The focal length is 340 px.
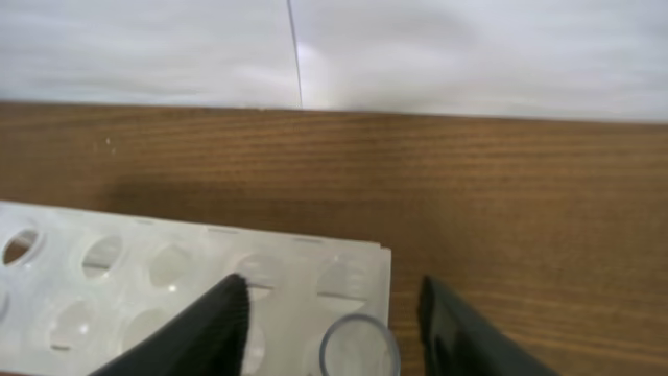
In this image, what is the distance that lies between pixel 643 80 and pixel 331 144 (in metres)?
0.219

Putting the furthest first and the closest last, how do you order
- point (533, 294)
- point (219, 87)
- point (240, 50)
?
point (219, 87) > point (240, 50) > point (533, 294)

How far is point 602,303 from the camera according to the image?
19.9 centimetres

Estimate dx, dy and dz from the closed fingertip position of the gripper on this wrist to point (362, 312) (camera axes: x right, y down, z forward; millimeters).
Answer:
(10, 10, 14)

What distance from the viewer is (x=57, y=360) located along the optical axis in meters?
0.111

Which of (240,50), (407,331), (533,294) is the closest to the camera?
(407,331)

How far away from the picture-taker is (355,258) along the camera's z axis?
0.119 meters

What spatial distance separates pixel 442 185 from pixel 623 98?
0.488ft

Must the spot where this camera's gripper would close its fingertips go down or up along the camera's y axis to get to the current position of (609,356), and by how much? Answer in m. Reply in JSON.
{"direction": "down", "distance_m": 0.060}

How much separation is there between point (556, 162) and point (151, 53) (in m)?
0.297

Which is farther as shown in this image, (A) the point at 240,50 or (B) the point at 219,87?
(B) the point at 219,87

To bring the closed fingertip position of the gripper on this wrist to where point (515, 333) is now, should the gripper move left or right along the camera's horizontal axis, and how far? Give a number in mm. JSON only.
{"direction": "right", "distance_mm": 103}

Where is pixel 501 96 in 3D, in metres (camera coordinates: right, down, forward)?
(0.123, -0.069, 0.247)

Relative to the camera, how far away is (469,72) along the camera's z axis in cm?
23.1

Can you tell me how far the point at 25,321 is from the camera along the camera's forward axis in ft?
0.380

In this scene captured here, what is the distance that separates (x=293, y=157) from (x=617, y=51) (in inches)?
8.70

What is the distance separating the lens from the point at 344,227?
0.225 m

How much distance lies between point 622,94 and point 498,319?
0.187 meters

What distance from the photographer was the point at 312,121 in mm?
268

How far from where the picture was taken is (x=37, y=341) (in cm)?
11.3

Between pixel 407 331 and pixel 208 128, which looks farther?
pixel 208 128

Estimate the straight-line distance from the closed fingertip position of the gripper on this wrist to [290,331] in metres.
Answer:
0.024

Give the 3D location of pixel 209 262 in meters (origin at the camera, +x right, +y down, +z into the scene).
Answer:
(-0.043, 0.025, 0.120)

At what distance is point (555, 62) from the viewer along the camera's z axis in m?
0.222

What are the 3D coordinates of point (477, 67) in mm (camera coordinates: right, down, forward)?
(97, -83, 228)

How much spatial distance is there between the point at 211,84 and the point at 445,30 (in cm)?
16.7
